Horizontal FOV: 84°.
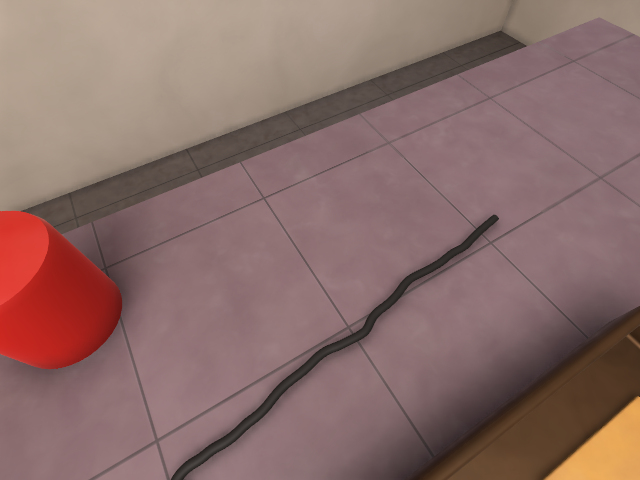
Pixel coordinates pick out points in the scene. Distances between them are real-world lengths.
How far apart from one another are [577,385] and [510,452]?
0.332ft

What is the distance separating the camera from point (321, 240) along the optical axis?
468 mm

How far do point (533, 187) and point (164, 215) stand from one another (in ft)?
1.719

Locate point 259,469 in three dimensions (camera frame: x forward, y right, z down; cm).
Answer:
(33.0, -5.6, 21.2)

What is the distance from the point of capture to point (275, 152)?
558 mm

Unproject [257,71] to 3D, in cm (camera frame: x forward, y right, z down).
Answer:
(150.6, -26.4, -71.1)

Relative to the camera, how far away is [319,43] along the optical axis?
61.49 inches

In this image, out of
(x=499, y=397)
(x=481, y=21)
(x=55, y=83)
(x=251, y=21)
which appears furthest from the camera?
(x=481, y=21)

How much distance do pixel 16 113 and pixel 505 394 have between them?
1.542 m

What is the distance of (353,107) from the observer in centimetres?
174.9

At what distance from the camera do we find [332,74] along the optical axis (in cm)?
172.2

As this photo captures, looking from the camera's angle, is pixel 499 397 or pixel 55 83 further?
pixel 55 83

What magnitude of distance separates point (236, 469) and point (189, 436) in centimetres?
5.6

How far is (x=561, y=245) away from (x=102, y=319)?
0.555 meters

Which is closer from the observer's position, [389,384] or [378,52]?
[389,384]

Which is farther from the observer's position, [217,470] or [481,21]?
[481,21]

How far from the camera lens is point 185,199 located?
1.667ft

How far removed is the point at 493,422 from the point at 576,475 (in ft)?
0.325

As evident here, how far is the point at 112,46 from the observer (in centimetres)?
117.2

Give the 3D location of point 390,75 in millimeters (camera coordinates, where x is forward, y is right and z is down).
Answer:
(1892, 373, -871)

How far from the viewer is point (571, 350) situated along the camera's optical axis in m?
0.387

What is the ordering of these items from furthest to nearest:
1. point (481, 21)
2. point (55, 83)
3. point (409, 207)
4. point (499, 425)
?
point (481, 21) → point (55, 83) → point (409, 207) → point (499, 425)

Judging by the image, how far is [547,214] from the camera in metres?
0.487
